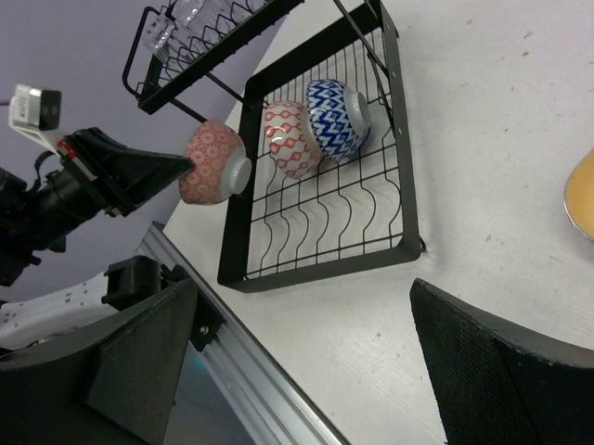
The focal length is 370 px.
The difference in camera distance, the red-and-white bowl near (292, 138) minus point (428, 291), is 35.3 cm.
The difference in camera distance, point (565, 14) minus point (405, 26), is -15.0 cm.
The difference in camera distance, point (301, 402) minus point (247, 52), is -40.4 cm.
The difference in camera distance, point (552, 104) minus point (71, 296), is -12.7 cm.
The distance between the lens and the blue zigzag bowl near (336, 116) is 44.1 cm.
